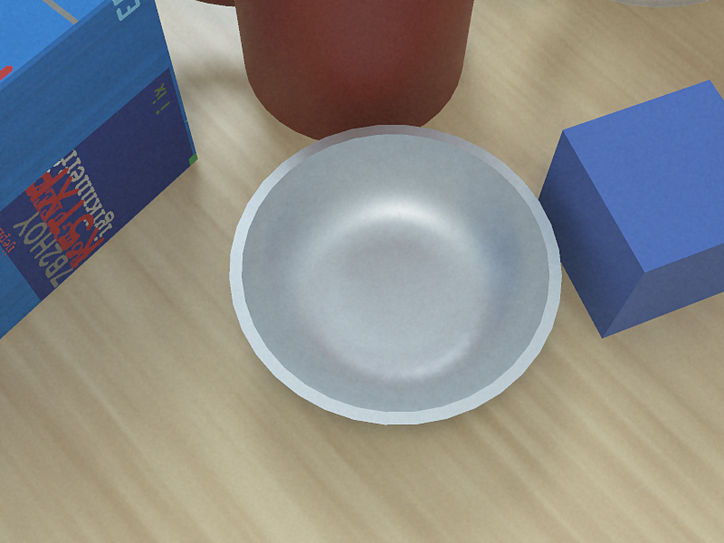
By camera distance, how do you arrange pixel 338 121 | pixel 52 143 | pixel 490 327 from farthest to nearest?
pixel 338 121
pixel 490 327
pixel 52 143

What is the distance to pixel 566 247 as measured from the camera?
0.837 feet

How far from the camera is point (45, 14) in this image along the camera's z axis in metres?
0.201

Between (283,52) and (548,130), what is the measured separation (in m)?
0.083

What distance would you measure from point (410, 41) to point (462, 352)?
8.0 centimetres

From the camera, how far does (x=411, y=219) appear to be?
26.3cm

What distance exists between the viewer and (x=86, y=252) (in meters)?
0.258

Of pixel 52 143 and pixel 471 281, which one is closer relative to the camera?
pixel 52 143

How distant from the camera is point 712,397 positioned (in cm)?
24.7

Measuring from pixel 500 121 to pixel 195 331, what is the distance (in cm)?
10.8

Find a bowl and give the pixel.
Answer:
(395, 274)

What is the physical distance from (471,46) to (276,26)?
7.7 centimetres

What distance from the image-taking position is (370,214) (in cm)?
26.3

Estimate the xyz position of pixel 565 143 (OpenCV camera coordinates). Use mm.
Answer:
(49, -31, 234)

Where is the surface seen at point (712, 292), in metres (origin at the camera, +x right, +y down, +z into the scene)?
(0.093, 0.006, 0.256)

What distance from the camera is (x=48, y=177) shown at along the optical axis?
0.224m

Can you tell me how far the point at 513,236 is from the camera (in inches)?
9.87

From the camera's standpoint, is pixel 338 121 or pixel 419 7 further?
pixel 338 121
